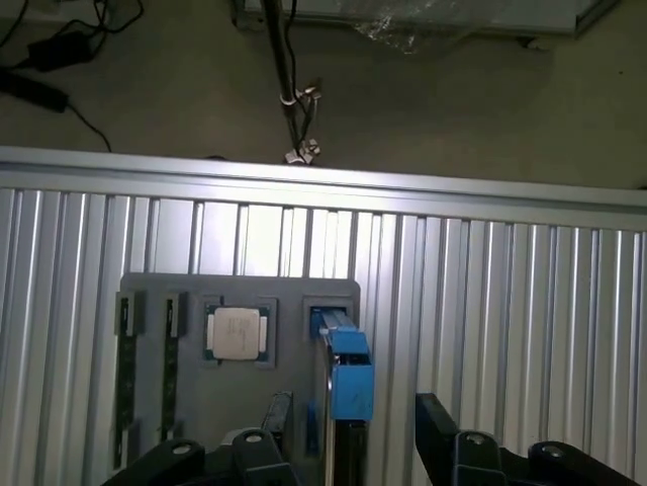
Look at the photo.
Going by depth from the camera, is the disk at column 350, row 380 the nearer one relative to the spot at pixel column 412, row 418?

yes

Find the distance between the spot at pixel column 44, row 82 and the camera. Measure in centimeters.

The depth of the spot at pixel column 44, row 82 is 117.5 cm.

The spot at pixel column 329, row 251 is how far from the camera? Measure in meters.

The spot at pixel column 329, row 251 lies at roughly 0.352 m from the camera.

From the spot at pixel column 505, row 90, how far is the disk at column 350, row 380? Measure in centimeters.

The estimated distance from the disk at column 350, row 380 to the spot at pixel column 505, row 90 is 130.6 cm.

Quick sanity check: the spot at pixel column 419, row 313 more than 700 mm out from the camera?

no

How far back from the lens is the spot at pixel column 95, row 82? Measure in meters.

Looking through the camera, the spot at pixel column 95, row 82 is about 1.179 m away.

